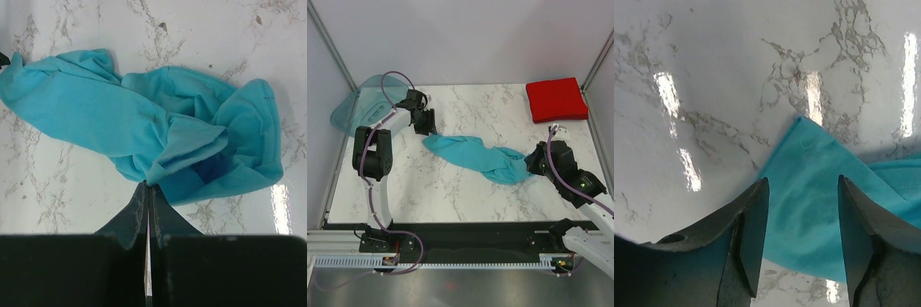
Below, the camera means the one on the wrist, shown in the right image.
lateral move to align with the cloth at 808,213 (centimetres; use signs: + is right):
0.4
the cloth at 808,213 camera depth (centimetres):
17.3
